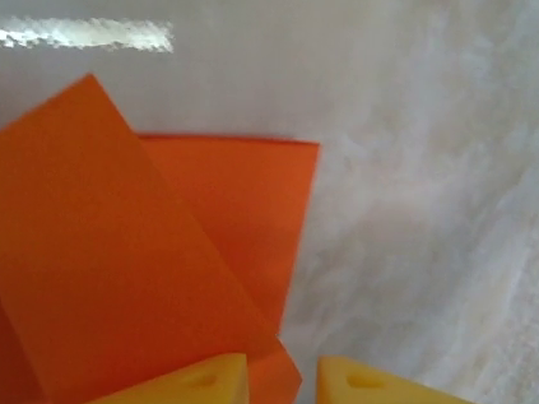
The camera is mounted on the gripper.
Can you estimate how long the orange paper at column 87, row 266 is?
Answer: 4.4 cm end to end.
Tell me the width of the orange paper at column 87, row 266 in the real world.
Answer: 3.0 cm
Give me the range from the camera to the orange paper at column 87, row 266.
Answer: Estimated at 7.4 cm.
